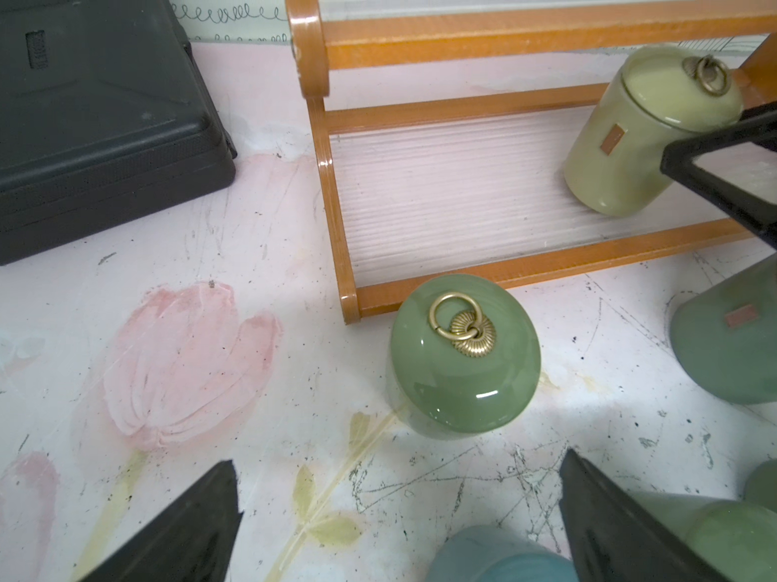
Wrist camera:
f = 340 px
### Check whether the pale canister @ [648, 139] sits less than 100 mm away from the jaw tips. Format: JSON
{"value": false}

